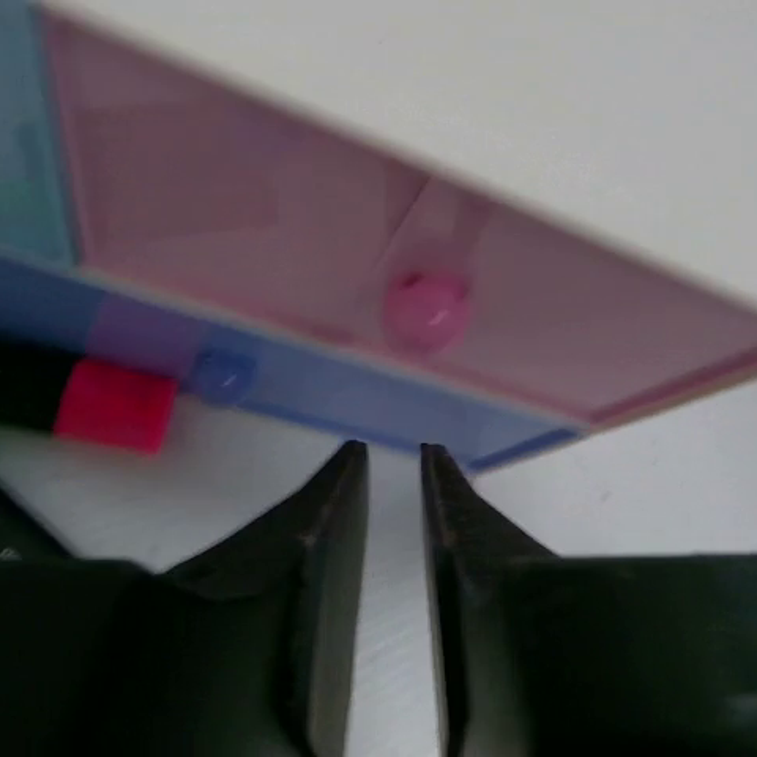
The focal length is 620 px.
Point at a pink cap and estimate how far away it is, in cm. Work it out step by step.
Position in the image: (67, 395)
Edges: (106, 445), (125, 368)
Apparent size = √((125 - 106)² + (445 - 368)²) = 79 px
Real size ≈ 2.6 cm
Depth = focal length × real size / apparent size = 620 × 2.6 / 79 = 20.4 cm
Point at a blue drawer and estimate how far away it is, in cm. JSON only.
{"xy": [302, 387], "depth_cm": 20.7}
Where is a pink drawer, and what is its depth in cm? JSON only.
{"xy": [376, 249], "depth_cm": 12.6}
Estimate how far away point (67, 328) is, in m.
0.18
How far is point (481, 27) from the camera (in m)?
0.11
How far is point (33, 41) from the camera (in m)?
0.08
